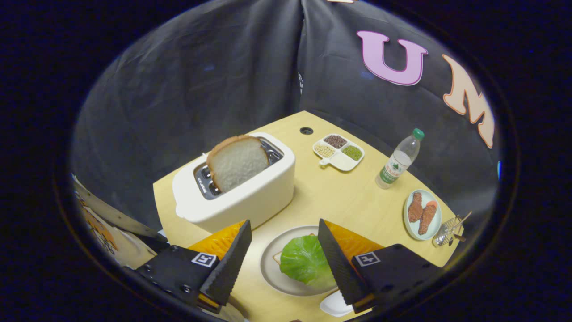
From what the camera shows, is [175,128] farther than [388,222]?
Yes

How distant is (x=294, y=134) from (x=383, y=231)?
0.497 meters

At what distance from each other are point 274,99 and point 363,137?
50.6 centimetres

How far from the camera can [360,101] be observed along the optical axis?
53.8 centimetres

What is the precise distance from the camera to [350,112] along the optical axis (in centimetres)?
60.9

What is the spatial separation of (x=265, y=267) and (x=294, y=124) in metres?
0.599

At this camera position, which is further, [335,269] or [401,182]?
[401,182]

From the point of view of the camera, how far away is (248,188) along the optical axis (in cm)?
20.0

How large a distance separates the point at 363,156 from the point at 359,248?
0.455 m

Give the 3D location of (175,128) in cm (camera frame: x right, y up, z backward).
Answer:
(-53.9, 20.8, -50.8)

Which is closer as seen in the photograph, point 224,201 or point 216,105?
point 224,201

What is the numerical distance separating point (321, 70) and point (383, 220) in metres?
0.751

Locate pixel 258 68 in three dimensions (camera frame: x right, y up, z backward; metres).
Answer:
(-0.153, 0.545, -0.541)

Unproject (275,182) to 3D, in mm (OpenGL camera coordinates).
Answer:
(-24, -29, -229)

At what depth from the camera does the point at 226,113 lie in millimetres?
628

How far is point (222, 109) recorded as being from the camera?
0.603 metres

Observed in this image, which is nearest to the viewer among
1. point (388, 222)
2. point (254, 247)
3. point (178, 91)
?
point (254, 247)

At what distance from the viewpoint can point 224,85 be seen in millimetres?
518

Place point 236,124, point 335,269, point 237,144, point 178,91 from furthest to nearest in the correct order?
point 236,124 > point 178,91 > point 237,144 > point 335,269

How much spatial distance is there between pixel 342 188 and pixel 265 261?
0.297 metres

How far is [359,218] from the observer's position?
0.333m

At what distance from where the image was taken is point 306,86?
0.654 m

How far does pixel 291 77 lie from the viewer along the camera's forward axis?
0.630 metres
